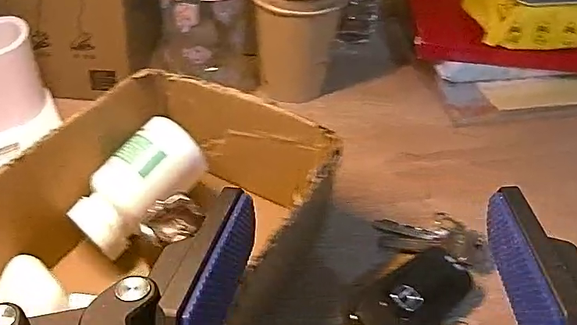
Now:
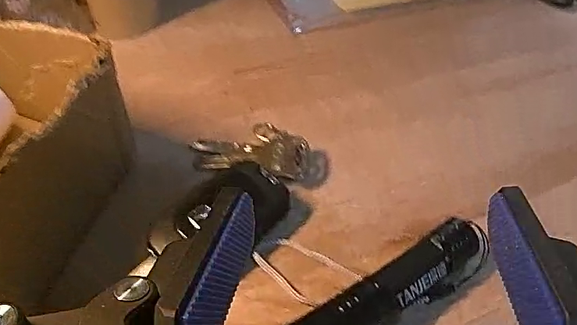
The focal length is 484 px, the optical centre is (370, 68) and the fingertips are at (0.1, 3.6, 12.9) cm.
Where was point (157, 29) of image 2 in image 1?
[322, 99]
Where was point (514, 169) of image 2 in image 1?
out of view
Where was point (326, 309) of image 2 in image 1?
out of view
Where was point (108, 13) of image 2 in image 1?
[283, 78]
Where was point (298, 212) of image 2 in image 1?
[474, 294]
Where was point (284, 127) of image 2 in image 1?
[459, 218]
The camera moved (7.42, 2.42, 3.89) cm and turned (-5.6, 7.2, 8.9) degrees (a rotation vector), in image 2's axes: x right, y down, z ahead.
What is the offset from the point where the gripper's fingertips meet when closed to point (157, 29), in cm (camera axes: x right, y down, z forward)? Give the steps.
In image 1: (322, 99)
Lens distortion: too large to triangulate
Depth by eye ≈ 32.9 cm
Right of the camera ≈ -15.6 cm
Down from the camera ≈ -2.9 cm
Offset = (right, down, depth) − fingertips = (-15.6, -2.9, 32.9) − (0.1, 3.6, 12.9) = (-15.7, -6.5, 20.0) cm
Would closing now pinch that exact spot? no
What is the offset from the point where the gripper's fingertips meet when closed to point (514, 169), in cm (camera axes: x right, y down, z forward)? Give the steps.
In image 1: out of view, so can't triangulate
Depth by eye ≈ 24.3 cm
Right of the camera ≈ 7.6 cm
Down from the camera ≈ 5.3 cm
Offset = (right, down, depth) − fingertips = (7.6, 5.3, 24.3) − (0.1, 3.6, 12.9) = (7.5, 1.7, 11.4) cm
Would closing now pinch that exact spot? no
